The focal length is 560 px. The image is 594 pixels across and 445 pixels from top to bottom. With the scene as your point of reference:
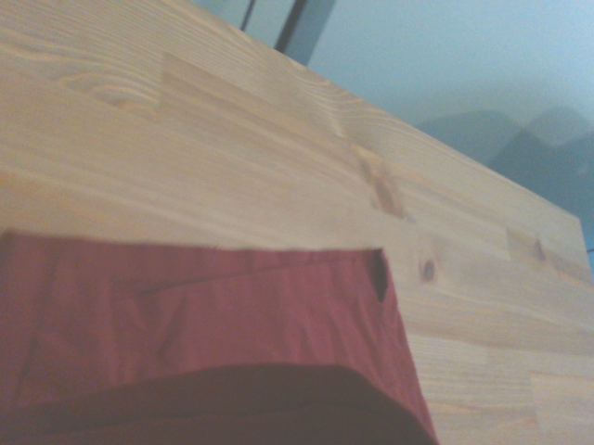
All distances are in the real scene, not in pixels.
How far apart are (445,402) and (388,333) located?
67mm

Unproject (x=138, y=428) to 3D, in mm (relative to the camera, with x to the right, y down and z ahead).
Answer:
(-63, 81, 228)

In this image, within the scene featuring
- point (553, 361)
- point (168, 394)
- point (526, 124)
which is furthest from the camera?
point (526, 124)

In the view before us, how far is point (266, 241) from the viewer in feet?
1.022

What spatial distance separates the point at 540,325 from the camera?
19.92 inches

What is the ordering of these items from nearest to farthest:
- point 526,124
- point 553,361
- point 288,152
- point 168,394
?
point 168,394 → point 288,152 → point 553,361 → point 526,124

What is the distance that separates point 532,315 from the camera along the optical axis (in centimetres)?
50.0

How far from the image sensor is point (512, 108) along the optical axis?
3.268 ft

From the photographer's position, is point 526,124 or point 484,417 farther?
point 526,124

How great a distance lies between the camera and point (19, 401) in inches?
8.06

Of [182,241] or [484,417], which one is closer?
[182,241]

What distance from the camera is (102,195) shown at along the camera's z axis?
9.96 inches

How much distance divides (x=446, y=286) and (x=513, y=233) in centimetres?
14.6

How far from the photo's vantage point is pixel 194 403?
9.69 inches

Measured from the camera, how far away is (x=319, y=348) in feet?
1.022

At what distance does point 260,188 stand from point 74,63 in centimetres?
11.4

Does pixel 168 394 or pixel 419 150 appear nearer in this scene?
pixel 168 394

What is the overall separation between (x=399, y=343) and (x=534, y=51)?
67.2 cm

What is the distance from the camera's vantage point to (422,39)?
81.2 centimetres

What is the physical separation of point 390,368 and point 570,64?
75.0cm

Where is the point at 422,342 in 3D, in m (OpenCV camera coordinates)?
(0.086, 0.077, 0.379)

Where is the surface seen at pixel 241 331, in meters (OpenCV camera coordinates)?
(-0.026, 0.051, 0.280)

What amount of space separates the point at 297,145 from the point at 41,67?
15.5cm
